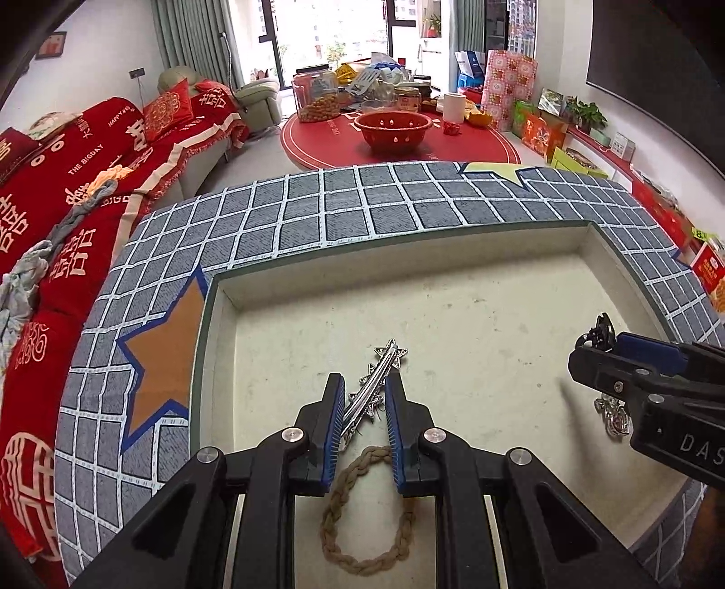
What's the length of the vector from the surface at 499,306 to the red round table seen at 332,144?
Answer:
approx. 64.9 cm
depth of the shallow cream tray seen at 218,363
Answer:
approx. 13.5 cm
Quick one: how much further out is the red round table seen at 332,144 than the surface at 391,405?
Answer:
approx. 53.0 cm
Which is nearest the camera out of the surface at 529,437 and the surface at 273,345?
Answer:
the surface at 529,437
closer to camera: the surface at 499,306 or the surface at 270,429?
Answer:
the surface at 270,429
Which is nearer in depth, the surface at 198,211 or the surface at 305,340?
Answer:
the surface at 305,340
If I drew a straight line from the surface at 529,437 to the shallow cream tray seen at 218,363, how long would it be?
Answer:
approx. 16.9 cm
